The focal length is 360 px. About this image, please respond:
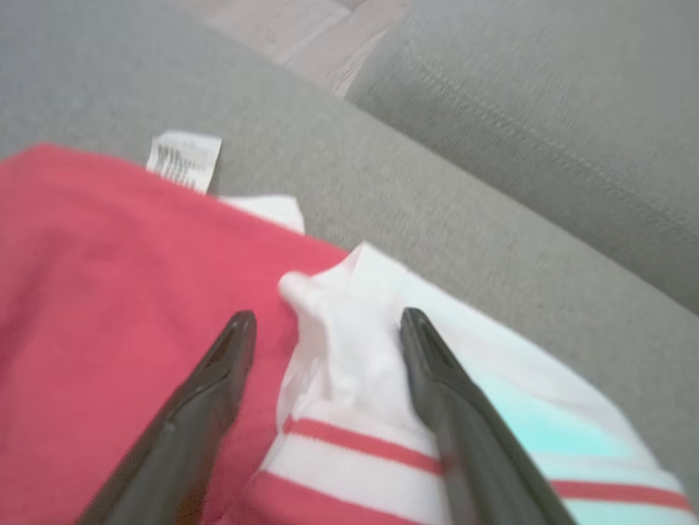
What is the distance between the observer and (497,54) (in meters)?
0.33

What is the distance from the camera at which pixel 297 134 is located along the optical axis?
19.3 cm

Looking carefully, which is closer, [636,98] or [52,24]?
[52,24]

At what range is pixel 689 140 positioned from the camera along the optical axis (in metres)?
0.31

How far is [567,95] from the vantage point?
317 mm

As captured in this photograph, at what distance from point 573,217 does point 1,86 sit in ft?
1.30

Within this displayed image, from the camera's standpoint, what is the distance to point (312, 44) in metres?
0.88

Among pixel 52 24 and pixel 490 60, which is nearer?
pixel 52 24

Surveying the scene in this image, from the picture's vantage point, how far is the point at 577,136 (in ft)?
1.01

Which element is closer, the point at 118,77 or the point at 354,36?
the point at 118,77

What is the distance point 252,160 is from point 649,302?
0.23 metres

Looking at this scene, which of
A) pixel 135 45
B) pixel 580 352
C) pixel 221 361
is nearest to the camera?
pixel 221 361

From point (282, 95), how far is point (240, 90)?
0.02m

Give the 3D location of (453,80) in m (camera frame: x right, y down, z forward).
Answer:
(0.088, -0.155, 0.325)

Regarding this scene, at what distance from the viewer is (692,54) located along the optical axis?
0.37 m

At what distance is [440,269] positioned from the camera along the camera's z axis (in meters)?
0.16

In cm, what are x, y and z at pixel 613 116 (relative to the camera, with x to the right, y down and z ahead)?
(21.5, -11.9, 31.3)

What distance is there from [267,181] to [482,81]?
0.24 m

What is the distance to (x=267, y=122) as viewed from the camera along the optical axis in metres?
0.20

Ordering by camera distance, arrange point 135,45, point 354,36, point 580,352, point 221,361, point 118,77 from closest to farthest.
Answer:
point 221,361 < point 580,352 < point 118,77 < point 135,45 < point 354,36

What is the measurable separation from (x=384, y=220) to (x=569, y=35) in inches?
12.50

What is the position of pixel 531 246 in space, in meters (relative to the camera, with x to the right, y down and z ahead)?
(0.093, -0.008, 0.192)

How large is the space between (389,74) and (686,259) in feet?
0.96
